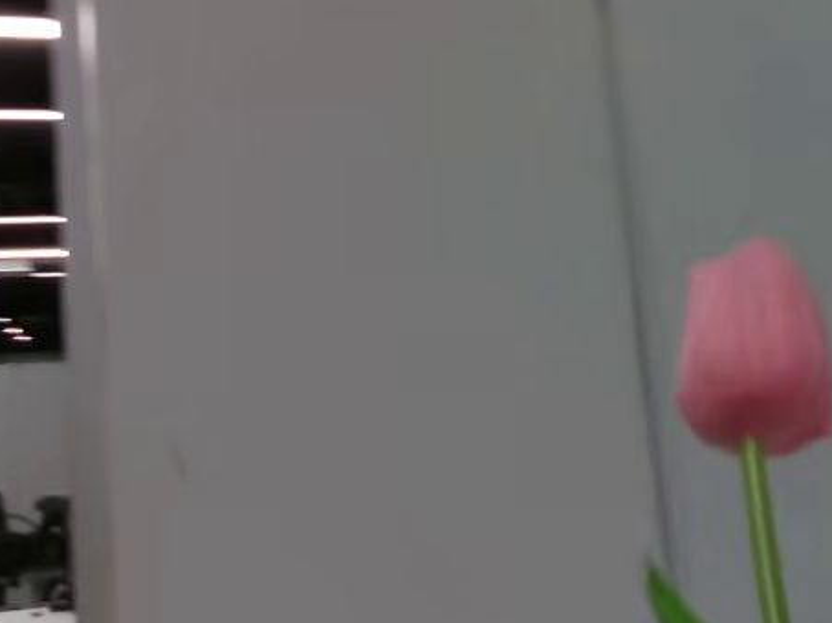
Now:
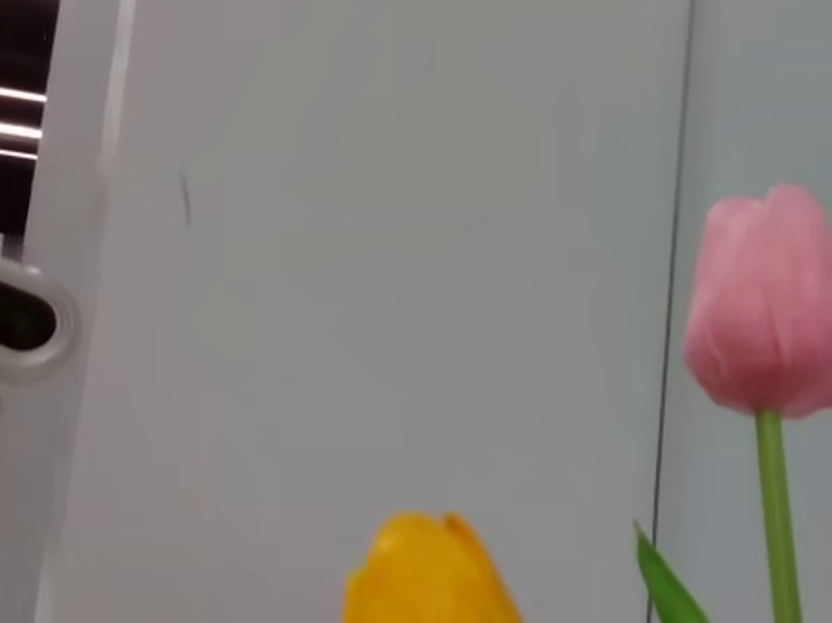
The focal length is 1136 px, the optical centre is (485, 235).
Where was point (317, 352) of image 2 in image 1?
[322, 578]
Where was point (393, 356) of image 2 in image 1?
[393, 564]
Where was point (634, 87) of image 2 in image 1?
[579, 256]
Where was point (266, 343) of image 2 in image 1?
[273, 581]
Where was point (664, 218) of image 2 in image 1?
[629, 373]
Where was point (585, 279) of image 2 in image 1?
[564, 448]
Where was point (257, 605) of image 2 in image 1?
out of view
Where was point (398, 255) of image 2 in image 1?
[382, 468]
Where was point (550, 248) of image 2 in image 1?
[525, 427]
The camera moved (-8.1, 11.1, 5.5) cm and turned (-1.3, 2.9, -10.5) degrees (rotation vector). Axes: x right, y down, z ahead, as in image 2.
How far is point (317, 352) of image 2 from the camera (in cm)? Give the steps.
Match in image 1: (322, 578)
Lens distortion: small
Without the rotation = (322, 578) rotated by (1.3, -2.9, 10.5) degrees = (206, 513)
Disparity in y = 513 - 352 = 161 px
Pixels from centre = 513 - 235 = 278 px
Depth = (focal length * move down - pixels from centre * move ahead) / disparity = (1136 * 11.1 - 278 * 5.5) / 161 = (12609.6 - 1529) / 161 = 11080.6 / 161 = 68.8 cm
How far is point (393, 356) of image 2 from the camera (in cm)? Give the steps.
Match in image 1: (393, 564)
Lens distortion: small
Without the rotation = (393, 564) rotated by (1.3, -2.9, 10.5) degrees = (280, 511)
Disparity in y = 511 - 356 = 155 px
Pixels from centre = 511 - 235 = 276 px
Depth = (focal length * move down - pixels from centre * move ahead) / disparity = (1136 * 11.1 - 276 * 5.5) / 155 = (12609.6 - 1518) / 155 = 11091.6 / 155 = 71.6 cm
